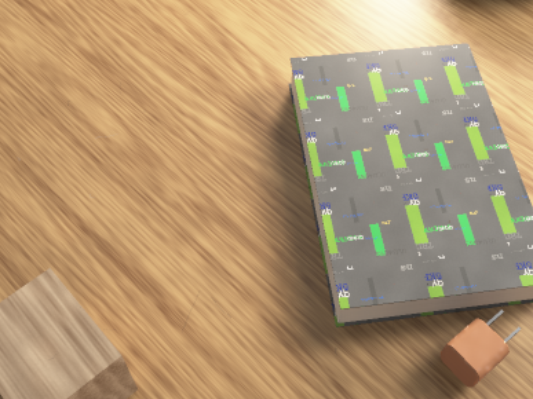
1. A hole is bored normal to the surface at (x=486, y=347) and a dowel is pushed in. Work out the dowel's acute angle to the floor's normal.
0 deg
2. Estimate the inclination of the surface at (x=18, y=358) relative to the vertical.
90 deg
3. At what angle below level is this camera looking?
58 deg
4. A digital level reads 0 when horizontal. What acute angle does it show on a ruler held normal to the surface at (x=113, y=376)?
0 deg
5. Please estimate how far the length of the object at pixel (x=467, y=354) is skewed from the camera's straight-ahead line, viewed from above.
51 deg
